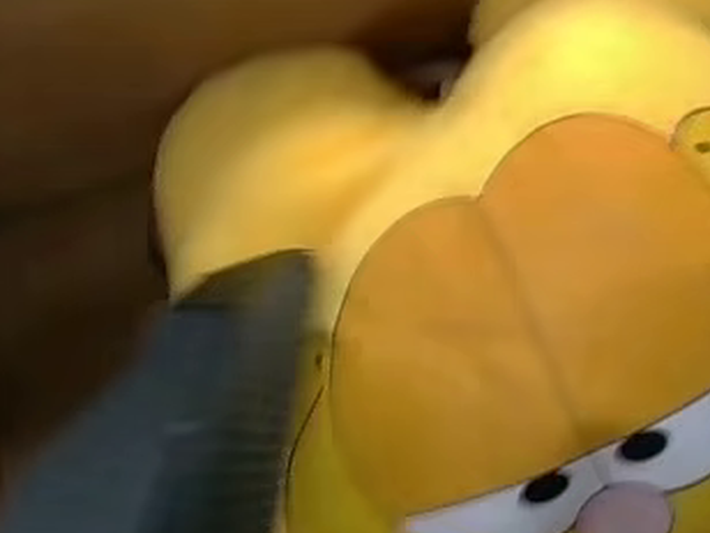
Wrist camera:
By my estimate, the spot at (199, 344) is 8.1cm from the camera.
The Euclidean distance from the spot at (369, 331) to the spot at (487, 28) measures 4.4cm.
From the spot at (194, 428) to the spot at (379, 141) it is 5.3cm.
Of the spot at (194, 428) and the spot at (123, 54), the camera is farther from the spot at (123, 54).
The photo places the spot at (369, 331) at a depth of 9.9cm.
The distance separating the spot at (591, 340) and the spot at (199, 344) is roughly 3.9cm.
